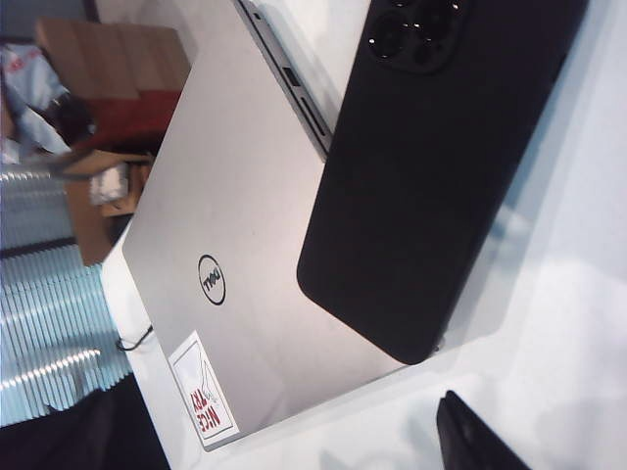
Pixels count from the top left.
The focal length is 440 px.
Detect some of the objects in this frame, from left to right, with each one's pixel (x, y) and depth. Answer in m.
- brown cardboard box: [7, 127]; 1.324 m
- brown cardboard box: [93, 61]; 1.437 m
- silver Dell laptop: [212, 247]; 0.332 m
- black smartphone: [444, 101]; 0.173 m

